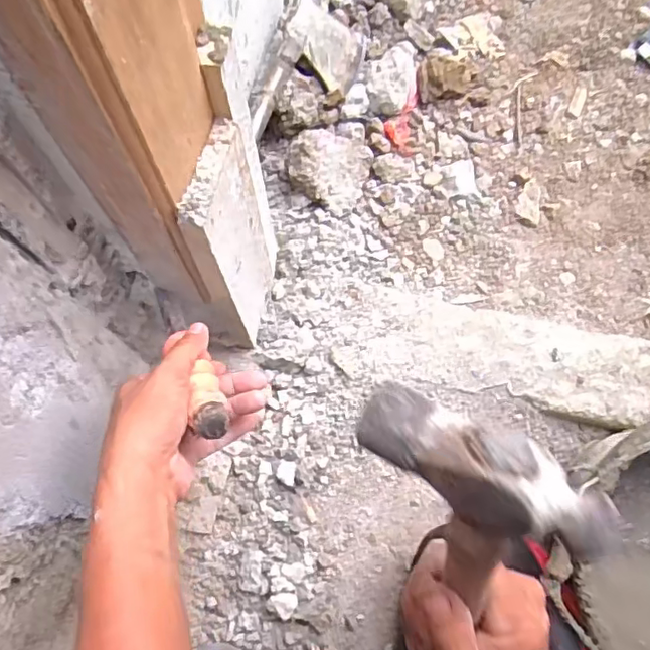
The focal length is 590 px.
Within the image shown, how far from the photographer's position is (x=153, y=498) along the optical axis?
1.217 feet

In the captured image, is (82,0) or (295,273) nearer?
(82,0)

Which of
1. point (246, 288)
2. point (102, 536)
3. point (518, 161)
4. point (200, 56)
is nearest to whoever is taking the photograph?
point (102, 536)

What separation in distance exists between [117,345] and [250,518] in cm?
24.3

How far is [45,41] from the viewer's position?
27.9 centimetres

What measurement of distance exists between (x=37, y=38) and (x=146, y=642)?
1.004 ft

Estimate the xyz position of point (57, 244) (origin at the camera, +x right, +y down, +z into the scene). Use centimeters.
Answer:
(-19.3, -5.8, 42.9)

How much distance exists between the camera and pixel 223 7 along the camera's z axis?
0.61 metres

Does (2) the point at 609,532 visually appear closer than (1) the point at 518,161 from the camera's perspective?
Yes

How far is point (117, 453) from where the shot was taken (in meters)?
0.37

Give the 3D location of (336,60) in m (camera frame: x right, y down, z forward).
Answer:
(0.015, -0.345, 0.777)

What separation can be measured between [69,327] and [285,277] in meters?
0.31

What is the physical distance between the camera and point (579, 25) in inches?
34.17

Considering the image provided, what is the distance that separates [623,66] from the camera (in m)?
0.84

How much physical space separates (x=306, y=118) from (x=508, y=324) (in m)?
0.36

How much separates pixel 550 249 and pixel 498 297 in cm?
10.7

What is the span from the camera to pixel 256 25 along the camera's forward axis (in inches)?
28.15

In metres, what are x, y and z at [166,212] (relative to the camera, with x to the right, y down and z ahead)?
(-0.111, -0.079, 0.418)

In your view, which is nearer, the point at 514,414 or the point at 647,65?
the point at 514,414

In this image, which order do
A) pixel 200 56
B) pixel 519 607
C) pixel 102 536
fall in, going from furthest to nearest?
pixel 200 56 → pixel 102 536 → pixel 519 607

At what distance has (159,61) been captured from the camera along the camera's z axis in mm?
351

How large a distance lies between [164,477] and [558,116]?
72.5 cm

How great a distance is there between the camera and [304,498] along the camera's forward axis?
64.6cm
